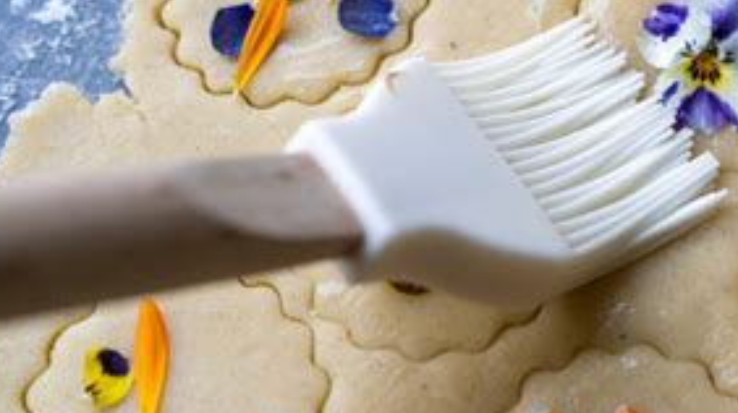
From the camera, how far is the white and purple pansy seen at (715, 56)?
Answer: Roughly 44.6 cm.
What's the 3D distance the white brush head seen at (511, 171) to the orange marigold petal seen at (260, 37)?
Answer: Roughly 7.7 cm.
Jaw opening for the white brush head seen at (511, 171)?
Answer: Roughly 4.7 cm.
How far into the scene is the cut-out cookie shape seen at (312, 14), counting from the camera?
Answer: Roughly 45.9 cm.
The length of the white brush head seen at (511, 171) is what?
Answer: Roughly 8.0 cm.
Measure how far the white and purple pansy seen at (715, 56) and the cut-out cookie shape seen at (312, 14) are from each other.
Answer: Roughly 8.5 cm.
